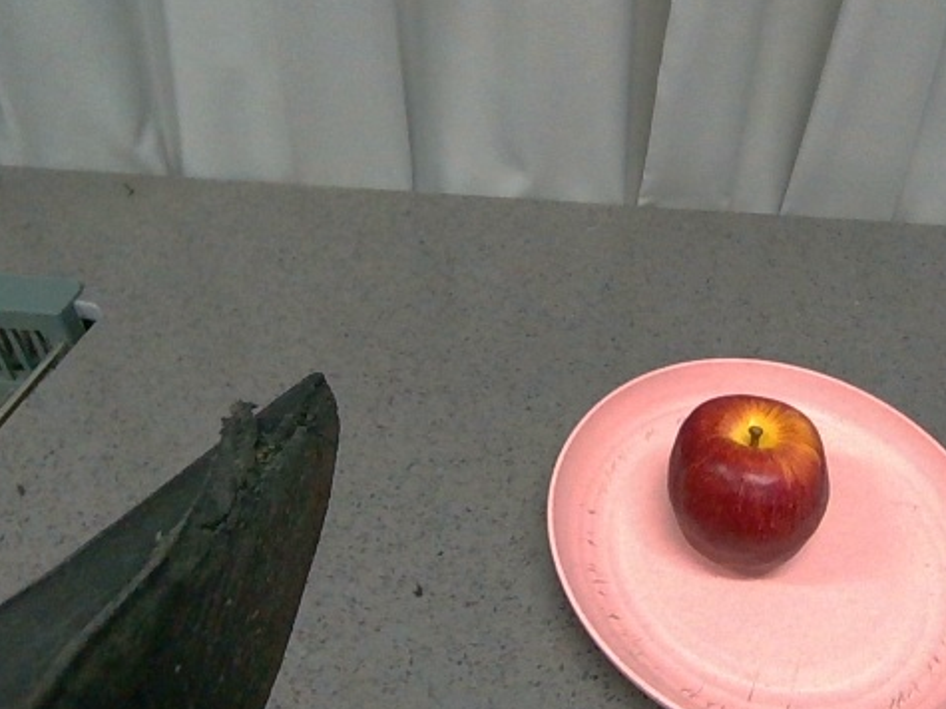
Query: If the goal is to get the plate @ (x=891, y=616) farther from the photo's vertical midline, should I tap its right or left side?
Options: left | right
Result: left
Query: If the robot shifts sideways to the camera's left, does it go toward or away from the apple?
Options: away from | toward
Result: away from
